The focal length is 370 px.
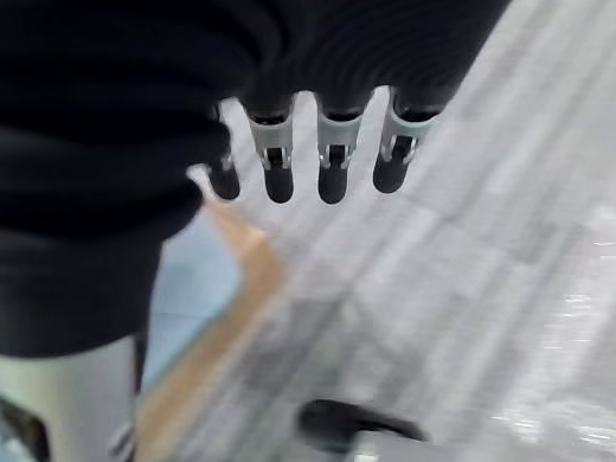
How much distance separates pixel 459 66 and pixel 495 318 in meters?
0.569

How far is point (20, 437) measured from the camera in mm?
61

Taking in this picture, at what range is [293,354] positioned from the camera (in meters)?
0.603

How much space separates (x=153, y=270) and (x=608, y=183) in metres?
0.741

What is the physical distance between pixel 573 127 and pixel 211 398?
2.423ft

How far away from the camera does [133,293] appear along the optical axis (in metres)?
0.059

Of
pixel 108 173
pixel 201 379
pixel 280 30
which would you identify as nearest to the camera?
pixel 108 173

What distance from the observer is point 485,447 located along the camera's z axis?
1.735 feet

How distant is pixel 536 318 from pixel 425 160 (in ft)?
0.991

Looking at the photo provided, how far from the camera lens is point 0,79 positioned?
41mm

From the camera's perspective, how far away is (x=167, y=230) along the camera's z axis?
0.060 metres

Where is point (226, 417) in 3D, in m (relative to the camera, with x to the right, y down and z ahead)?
(-0.132, 0.304, 0.584)

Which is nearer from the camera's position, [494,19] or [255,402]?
[494,19]

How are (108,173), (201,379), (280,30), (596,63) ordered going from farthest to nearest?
1. (596,63)
2. (201,379)
3. (280,30)
4. (108,173)

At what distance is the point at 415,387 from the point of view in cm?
56.4

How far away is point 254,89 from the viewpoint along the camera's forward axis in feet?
0.343

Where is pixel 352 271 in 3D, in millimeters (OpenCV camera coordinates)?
(75, 70, 635)

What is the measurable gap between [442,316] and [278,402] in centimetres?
29.1

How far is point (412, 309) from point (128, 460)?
55.5 centimetres

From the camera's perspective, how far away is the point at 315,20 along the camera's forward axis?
75 mm

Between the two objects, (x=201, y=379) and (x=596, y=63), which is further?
(x=596, y=63)

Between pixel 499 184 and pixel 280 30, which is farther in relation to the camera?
pixel 499 184

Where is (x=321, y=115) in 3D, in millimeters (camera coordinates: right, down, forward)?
(4, -39, 130)
